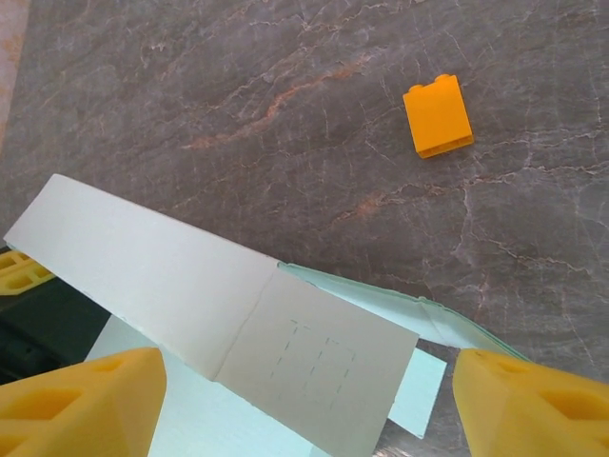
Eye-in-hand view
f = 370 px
A person stands in front of the camera, facing it. Which of their hands, left or right, is farther from the small orange toy brick at (438, 116)?
Right.
Suppose the arm on whichever side of the frame is closer handles the small orange toy brick at (438, 116). Is that the right-side arm?
Yes.
